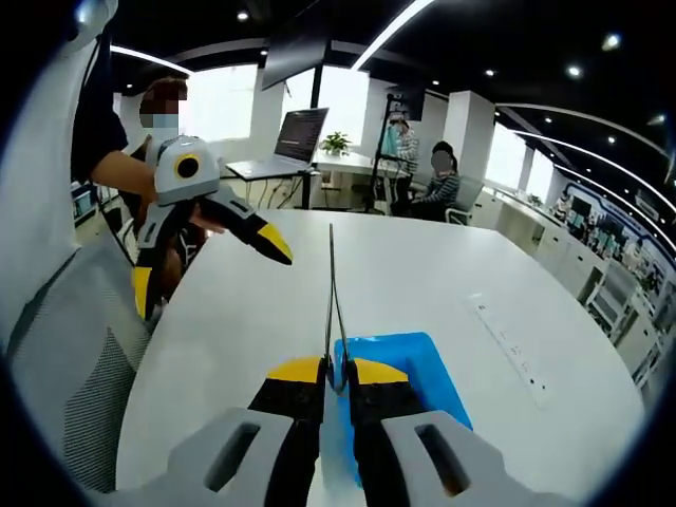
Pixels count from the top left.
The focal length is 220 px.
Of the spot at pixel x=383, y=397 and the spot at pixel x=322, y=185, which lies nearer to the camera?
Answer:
The spot at pixel x=383, y=397
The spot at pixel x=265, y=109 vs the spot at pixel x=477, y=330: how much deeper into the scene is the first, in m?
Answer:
~3.04m
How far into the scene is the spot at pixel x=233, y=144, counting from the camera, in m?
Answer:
~3.57m
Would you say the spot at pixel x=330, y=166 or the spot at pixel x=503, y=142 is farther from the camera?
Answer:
The spot at pixel x=503, y=142
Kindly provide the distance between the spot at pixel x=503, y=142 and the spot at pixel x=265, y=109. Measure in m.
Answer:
~5.10m
